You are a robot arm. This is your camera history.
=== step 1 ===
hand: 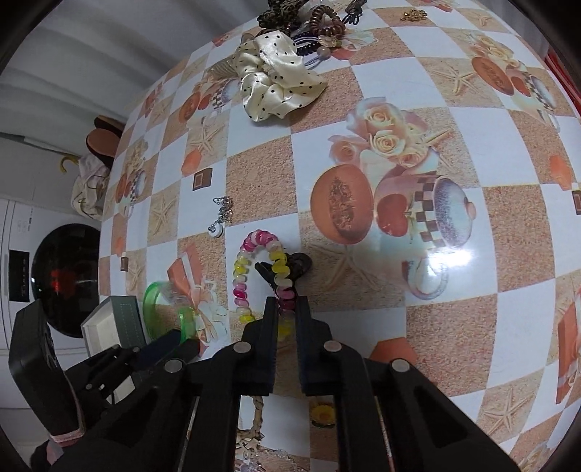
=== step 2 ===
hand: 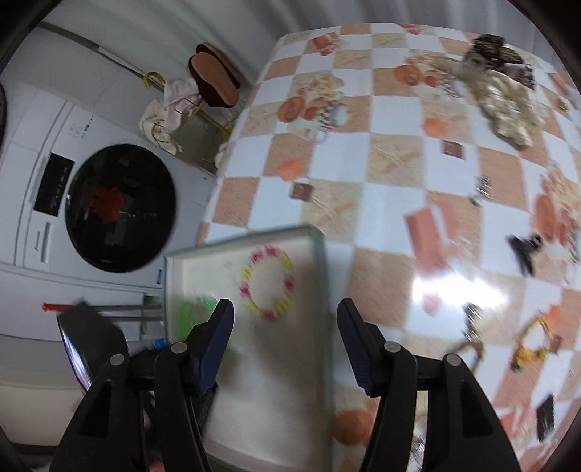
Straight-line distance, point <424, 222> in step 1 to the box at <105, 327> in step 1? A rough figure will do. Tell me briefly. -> ~44 centimetres
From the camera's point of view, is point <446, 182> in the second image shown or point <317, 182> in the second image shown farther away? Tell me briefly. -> Point <317, 182> in the second image shown, by depth.
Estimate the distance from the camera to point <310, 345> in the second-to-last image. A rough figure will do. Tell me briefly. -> Maybe 8 centimetres.
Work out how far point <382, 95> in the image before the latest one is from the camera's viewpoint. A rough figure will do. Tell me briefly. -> Maybe 13 centimetres.
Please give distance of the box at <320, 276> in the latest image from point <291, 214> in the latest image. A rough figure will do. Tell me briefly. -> About 8 centimetres apart.
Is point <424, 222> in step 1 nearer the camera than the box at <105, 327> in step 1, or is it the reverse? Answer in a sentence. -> Point <424, 222> in step 1 is nearer.
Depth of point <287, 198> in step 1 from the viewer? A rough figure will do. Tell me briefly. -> Close to 15 centimetres.
